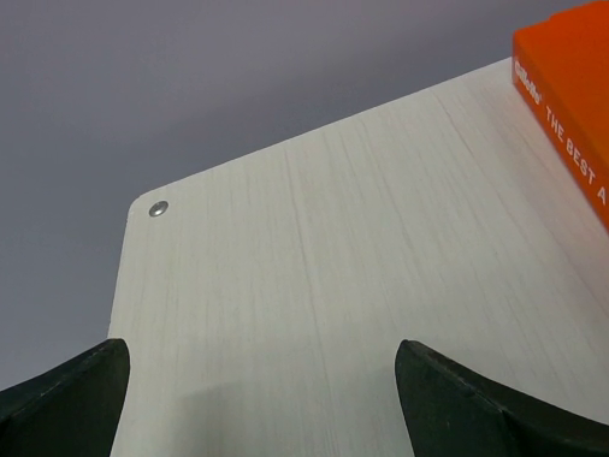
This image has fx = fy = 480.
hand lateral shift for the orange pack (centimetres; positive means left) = -12.3
